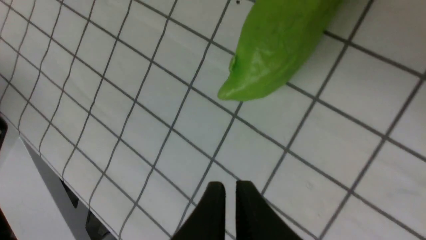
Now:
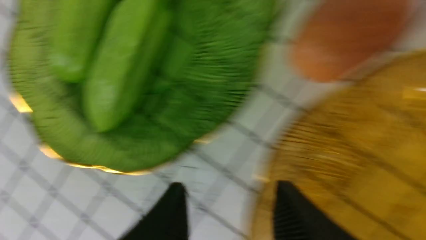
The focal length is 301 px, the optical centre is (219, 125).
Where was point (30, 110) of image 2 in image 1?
out of view
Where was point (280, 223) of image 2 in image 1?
on the gripper
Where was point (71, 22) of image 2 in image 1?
out of view
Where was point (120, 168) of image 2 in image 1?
out of view
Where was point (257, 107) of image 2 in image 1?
out of view
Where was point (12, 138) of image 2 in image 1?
out of view
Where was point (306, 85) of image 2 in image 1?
out of view
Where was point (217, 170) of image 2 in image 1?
out of view
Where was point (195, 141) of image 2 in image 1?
out of view
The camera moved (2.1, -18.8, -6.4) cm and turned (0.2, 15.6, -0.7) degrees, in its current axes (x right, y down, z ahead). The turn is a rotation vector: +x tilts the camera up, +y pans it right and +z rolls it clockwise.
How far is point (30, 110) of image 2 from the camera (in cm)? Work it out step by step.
Match in image 1: out of view, so can't triangulate
Depth by eye ≈ 29.0 cm
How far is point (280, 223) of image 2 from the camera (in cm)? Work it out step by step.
Match in image 1: it moves with the camera, so can't triangulate
Depth by eye ≈ 10.5 cm
